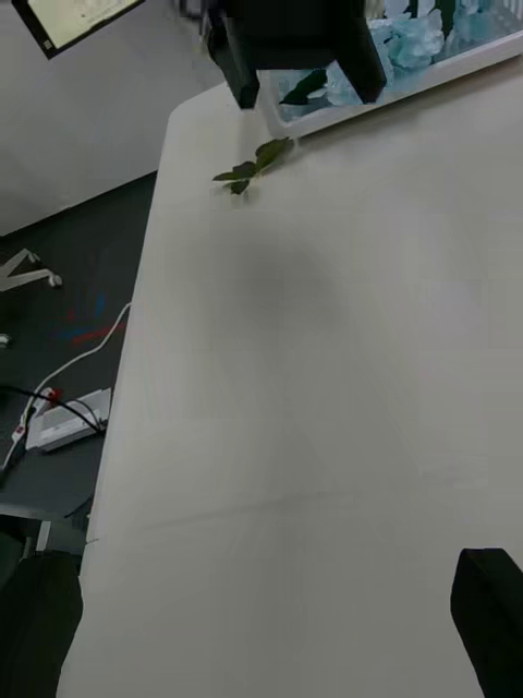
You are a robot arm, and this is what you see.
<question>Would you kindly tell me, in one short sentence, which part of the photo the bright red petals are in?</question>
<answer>The petals are actually pale blue rather than bright red, and they are at the top right of the photo.</answer>
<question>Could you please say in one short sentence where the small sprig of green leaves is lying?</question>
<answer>The sprig is lying on the white table, next to the white-rimmed container.</answer>
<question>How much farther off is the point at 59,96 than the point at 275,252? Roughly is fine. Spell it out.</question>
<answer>Sixty-seven inches.</answer>
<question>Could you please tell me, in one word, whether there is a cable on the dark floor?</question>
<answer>Yes</answer>
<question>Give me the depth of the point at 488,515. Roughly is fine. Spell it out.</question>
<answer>Ten inches.</answer>
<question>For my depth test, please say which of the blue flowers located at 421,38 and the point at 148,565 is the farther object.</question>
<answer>The blue flowers located at 421,38.</answer>
